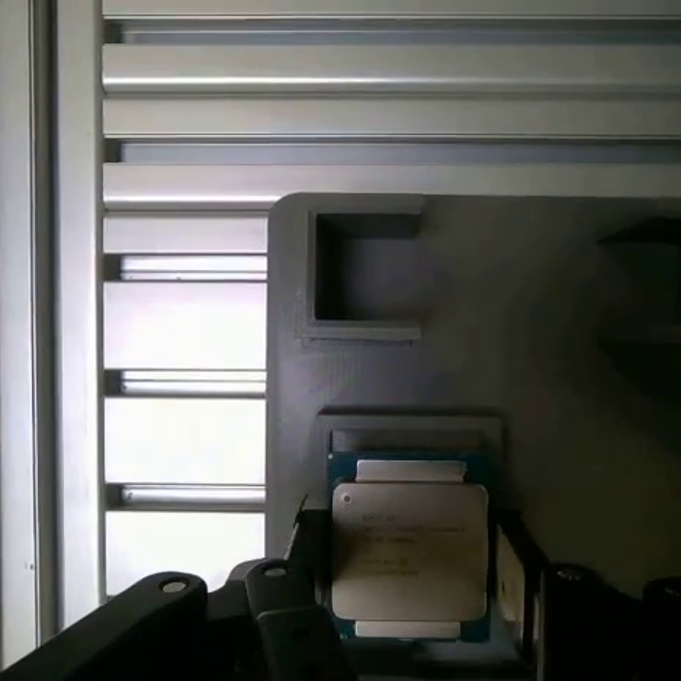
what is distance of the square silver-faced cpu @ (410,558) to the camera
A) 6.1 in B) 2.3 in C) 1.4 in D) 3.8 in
A
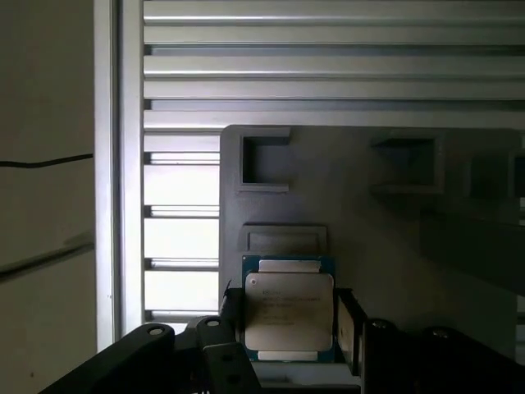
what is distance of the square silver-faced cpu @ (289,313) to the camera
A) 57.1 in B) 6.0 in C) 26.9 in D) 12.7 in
B
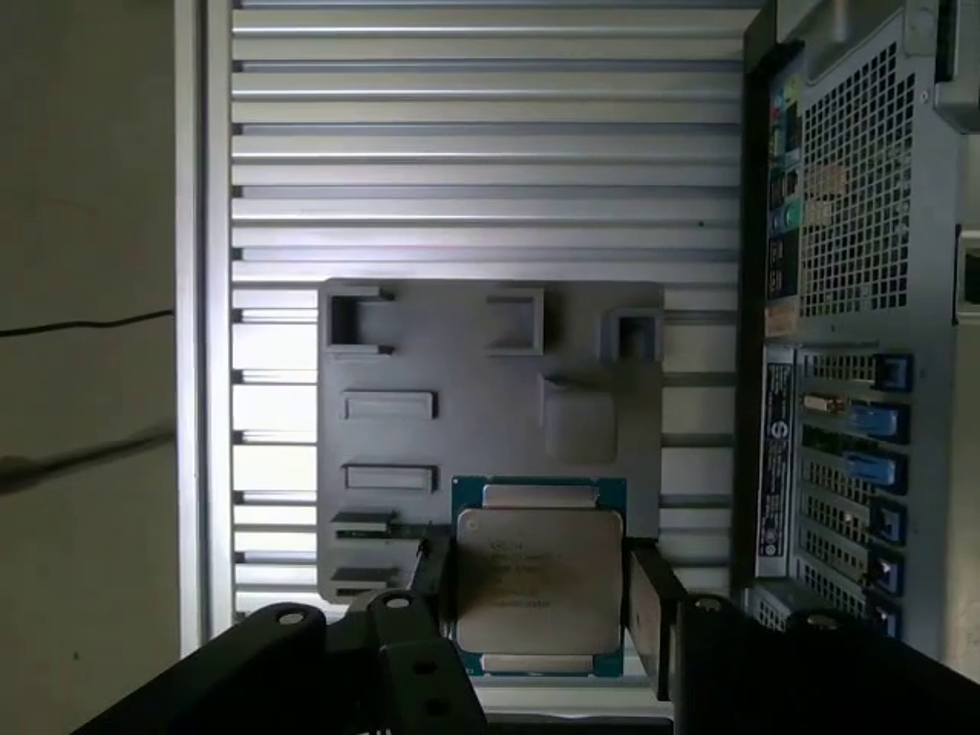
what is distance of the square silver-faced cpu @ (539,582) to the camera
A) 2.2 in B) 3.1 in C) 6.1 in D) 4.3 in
C
